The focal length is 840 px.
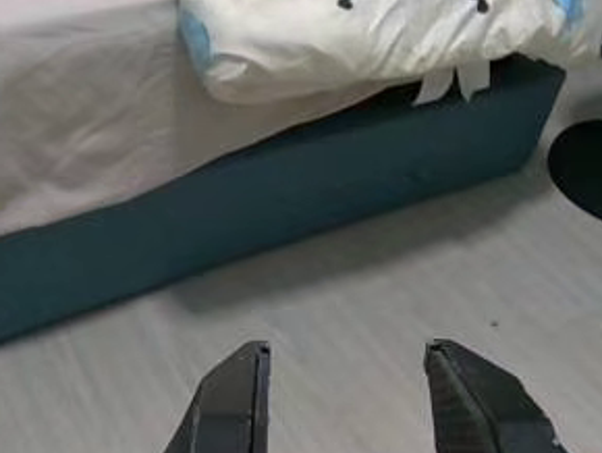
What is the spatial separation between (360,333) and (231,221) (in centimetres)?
21.3

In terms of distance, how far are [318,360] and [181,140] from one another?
0.31m

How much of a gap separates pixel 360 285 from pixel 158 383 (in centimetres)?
30.4

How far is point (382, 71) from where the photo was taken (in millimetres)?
890

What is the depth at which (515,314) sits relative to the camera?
1108mm

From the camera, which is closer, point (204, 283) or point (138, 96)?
point (138, 96)

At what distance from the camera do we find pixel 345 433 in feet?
3.09

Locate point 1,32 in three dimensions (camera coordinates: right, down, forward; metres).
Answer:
(-0.273, -0.176, 0.763)

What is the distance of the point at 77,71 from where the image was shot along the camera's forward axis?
81.1 centimetres

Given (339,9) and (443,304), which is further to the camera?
(443,304)

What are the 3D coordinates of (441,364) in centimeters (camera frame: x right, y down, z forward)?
(1.7, 1.7, 10.5)

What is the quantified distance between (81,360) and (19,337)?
0.08m

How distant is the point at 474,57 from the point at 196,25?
1.049ft

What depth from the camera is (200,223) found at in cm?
102.0

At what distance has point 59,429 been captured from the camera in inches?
35.72

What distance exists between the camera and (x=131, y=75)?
84.3 centimetres

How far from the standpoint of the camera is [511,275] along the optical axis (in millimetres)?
1161

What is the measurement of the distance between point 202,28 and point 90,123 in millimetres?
150

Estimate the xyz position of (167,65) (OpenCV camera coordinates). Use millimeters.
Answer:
(-136, -162, 857)

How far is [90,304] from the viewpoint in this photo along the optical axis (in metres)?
1.01

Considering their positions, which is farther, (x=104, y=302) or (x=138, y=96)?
(x=104, y=302)
